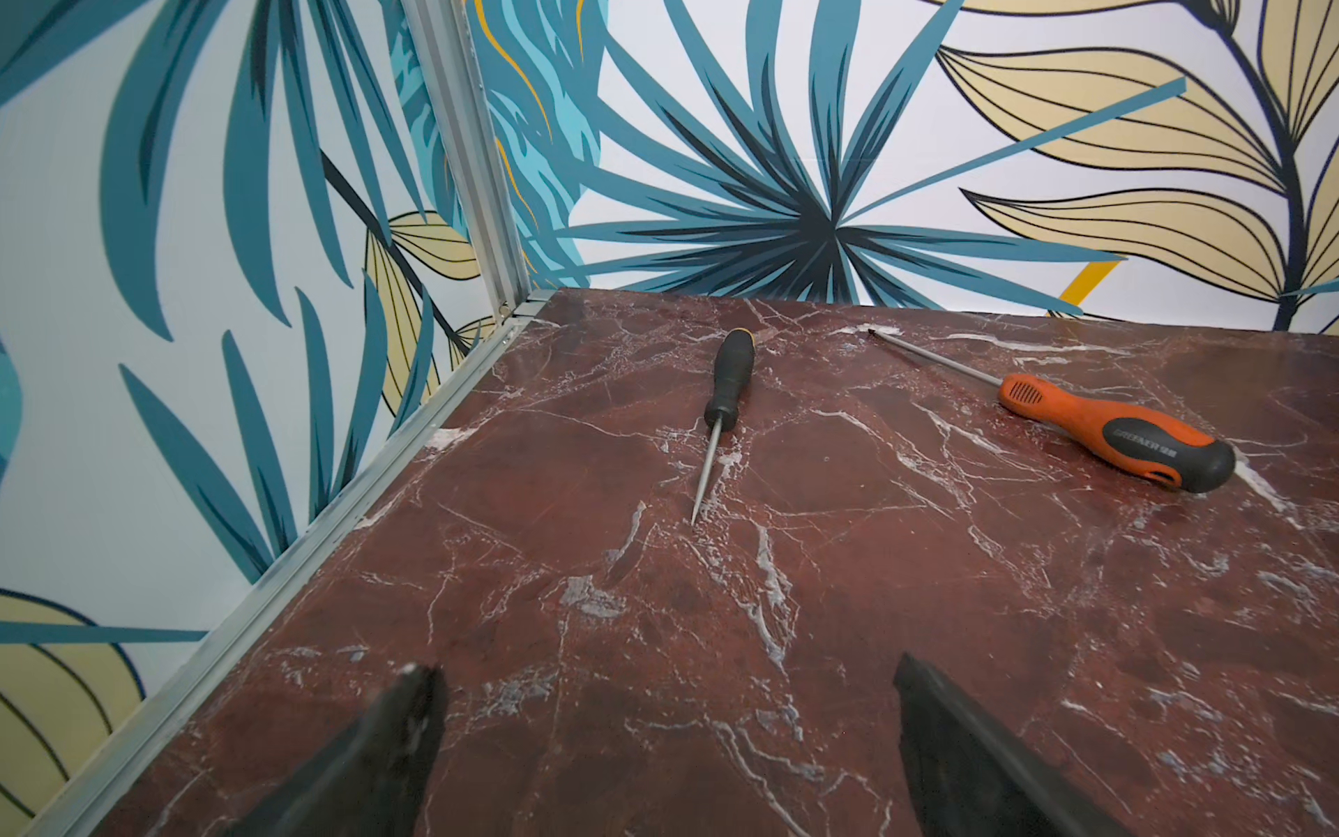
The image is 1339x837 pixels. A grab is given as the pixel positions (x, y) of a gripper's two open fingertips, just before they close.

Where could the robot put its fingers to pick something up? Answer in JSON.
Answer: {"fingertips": [[690, 413], [753, 422]]}

